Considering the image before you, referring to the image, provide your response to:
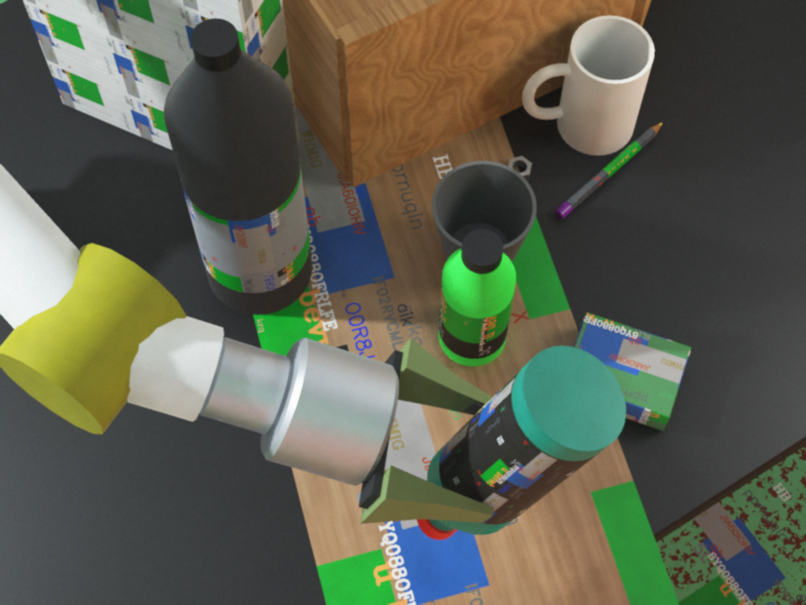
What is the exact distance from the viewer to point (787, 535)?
6.471 feet

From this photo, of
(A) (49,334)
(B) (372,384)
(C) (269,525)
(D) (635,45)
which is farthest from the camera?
(D) (635,45)

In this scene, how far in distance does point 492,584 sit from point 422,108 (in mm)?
388

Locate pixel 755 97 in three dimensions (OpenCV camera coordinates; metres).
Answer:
(0.315, -0.183, 1.208)

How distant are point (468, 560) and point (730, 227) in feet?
1.21

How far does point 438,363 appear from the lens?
2.778 feet

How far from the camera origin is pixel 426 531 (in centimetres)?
91.8

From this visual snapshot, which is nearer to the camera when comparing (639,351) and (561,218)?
(639,351)

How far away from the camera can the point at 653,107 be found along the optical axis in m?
1.20

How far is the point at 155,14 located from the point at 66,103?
0.23 m

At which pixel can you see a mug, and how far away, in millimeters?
(592, 99), 1111 millimeters

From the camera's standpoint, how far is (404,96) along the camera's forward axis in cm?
108.6

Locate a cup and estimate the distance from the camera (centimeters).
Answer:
(484, 205), 112.6 centimeters

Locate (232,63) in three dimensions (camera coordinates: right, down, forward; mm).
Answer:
(-108, -152, 859)

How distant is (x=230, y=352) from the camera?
78.8 centimetres

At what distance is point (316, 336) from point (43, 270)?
36.9cm

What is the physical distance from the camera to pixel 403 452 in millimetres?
1059

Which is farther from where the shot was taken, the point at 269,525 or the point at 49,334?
the point at 269,525

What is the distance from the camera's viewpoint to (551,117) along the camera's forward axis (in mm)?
1167
